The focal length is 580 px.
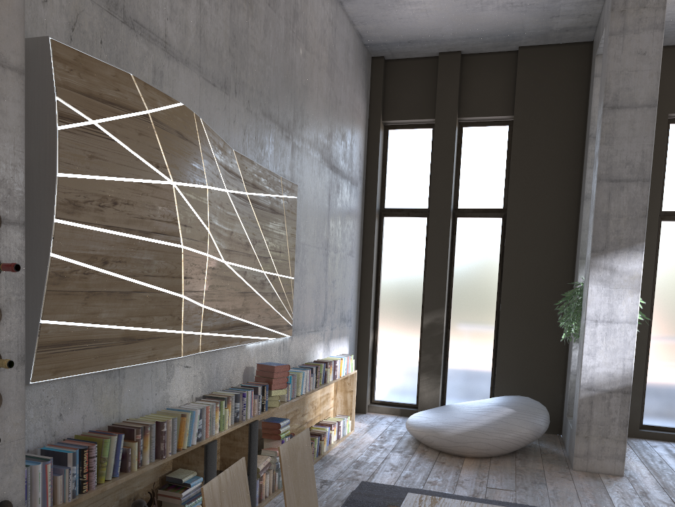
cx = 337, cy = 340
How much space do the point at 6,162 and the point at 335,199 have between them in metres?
5.19

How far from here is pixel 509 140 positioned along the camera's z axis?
26.4 feet

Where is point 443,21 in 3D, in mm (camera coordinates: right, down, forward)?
(1289, -3885, 7045)

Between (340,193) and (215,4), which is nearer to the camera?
(215,4)

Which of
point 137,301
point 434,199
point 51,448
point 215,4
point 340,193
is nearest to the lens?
point 51,448

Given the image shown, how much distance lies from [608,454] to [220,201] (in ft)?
15.6

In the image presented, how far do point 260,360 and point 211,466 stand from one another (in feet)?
4.94

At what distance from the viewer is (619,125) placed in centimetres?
586

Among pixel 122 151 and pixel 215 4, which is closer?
pixel 122 151

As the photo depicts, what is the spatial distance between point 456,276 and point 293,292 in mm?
3385

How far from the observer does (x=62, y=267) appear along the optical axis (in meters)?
2.64

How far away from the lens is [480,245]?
828 cm

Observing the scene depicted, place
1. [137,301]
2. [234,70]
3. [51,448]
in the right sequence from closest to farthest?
[51,448] → [137,301] → [234,70]

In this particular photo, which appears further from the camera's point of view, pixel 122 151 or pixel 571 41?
pixel 571 41

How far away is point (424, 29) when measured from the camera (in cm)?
728

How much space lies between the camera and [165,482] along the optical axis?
12.7 ft

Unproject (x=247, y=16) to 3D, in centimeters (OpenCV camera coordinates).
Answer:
(-71, -256, 457)

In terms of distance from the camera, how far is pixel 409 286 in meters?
8.62

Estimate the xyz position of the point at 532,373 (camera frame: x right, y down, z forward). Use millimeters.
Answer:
(2658, 453, 7888)

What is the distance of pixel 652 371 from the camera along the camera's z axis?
791cm

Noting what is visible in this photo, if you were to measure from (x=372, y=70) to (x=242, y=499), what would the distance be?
7605mm

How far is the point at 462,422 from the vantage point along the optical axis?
6532 mm

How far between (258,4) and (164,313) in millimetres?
2922
